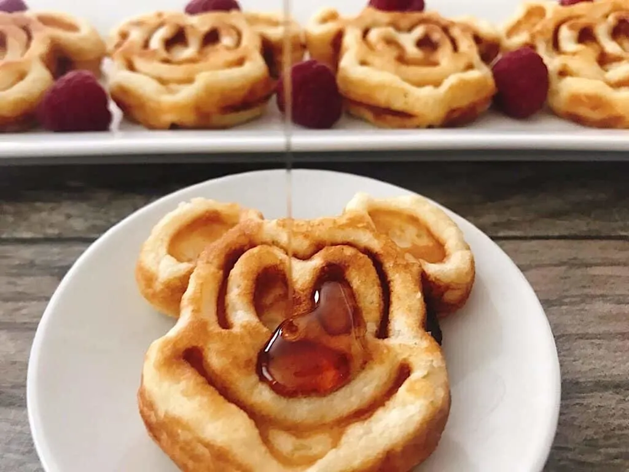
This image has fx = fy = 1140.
line length the golden brown waffle located at x=377, y=213 to the syrup drip located at x=316, y=346: 5.3 cm
line length the spot at x=607, y=93 to the red raspberry located at x=75, y=104: 16.8 cm
line length the spot at x=96, y=389 to the waffle ear located at x=182, y=248: 4.7 cm
line length the spot at x=273, y=246 to the spot at x=26, y=149: 9.3 cm
camera proximity the syrup drip located at x=316, y=346 vs the red raspberry located at x=75, y=104: The syrup drip
